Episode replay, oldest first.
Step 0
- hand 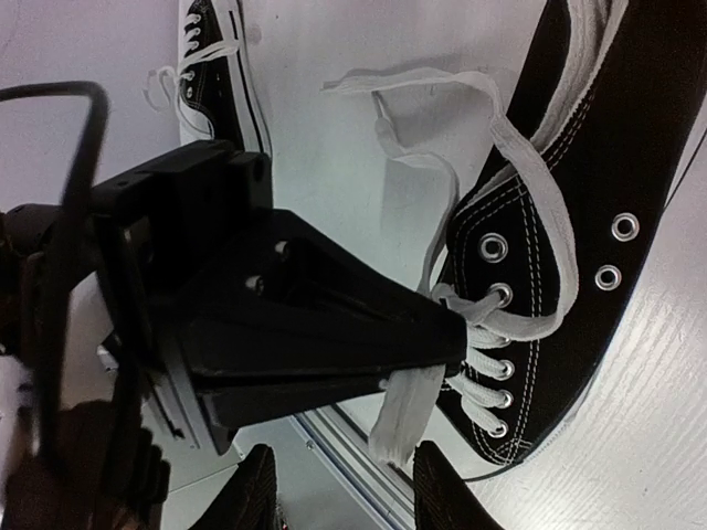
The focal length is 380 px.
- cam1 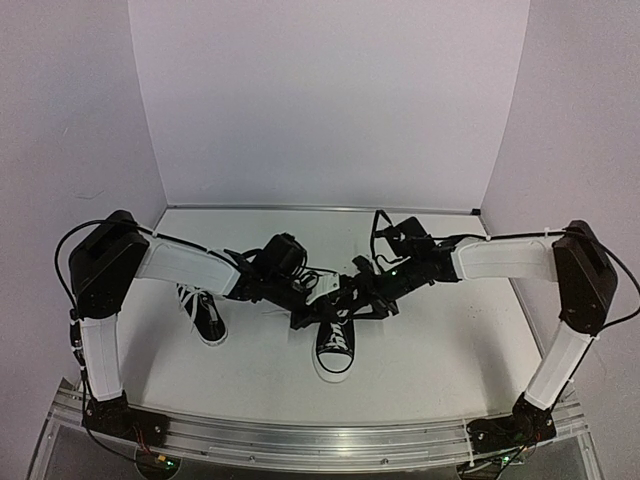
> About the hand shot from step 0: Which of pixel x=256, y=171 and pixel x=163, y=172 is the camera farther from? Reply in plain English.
Pixel x=256, y=171 is the farther one.
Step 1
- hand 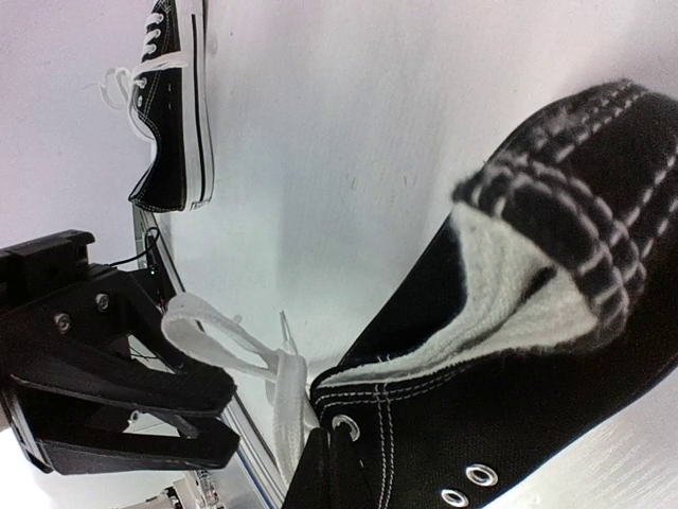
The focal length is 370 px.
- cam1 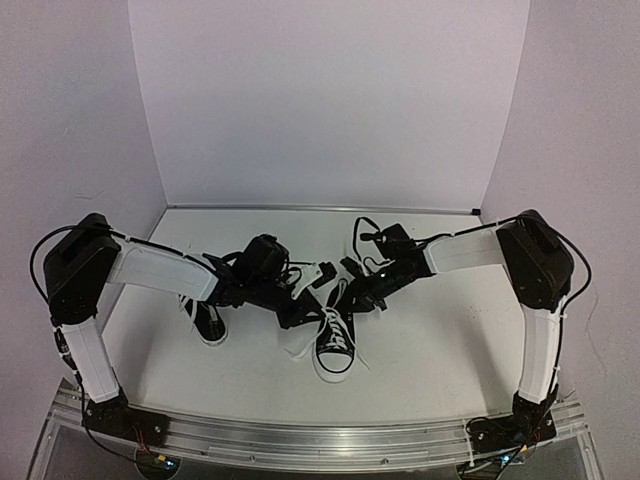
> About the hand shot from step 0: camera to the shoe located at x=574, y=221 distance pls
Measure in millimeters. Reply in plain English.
I'd estimate 99 mm.
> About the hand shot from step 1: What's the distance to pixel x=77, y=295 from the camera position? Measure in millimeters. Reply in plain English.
It's 115 mm away.
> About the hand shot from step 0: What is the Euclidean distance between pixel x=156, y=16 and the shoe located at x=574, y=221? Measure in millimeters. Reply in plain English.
It's about 639 mm.
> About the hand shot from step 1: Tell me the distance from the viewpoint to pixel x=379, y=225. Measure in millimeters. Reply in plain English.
I'd say 144 mm.
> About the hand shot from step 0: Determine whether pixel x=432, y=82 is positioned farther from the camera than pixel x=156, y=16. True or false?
False.
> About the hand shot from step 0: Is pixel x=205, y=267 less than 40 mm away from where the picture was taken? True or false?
False.
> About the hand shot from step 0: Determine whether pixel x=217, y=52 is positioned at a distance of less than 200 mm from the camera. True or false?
False.
